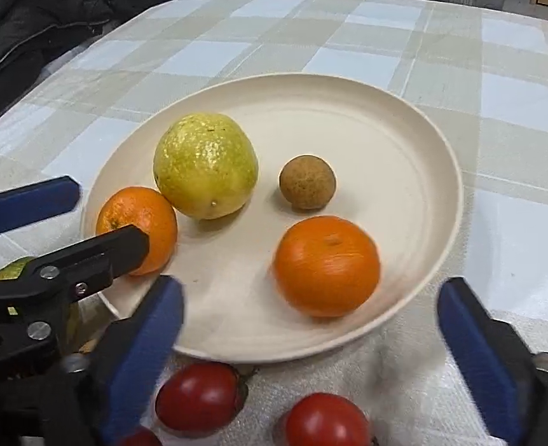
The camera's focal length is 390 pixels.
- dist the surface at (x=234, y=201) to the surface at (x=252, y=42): 25.7 cm
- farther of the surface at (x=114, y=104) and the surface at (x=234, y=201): the surface at (x=114, y=104)
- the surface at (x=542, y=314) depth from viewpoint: 14.9 cm
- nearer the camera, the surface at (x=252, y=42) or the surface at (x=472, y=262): the surface at (x=472, y=262)
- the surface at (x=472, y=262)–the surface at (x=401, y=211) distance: 4.6 cm
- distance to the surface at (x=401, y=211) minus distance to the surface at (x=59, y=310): 9.4 cm
